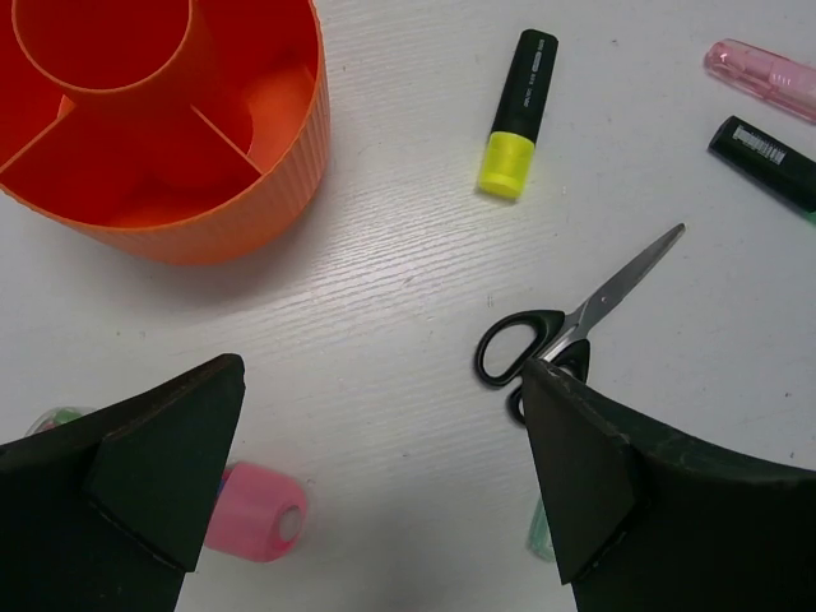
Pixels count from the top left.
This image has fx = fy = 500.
Operator: Determine the physical width of the yellow marker. Answer in inches. Roughly is fine. Answer in a sentence.
Robot: A grasp on the yellow marker requires a jaw opening of about 1 inch.
Operator: What's the z-distance of the orange-red divided cup at <166, 121> from the camera? Answer in inches. Roughly is fine. Answer in a sentence.
Robot: The z-distance from the camera to the orange-red divided cup at <166, 121> is 8 inches.
Operator: How far does the yellow marker lie from the point of view of this shot? Answer in inches. Roughly is fine. Answer in a sentence.
Robot: The yellow marker lies at roughly 11 inches from the camera.
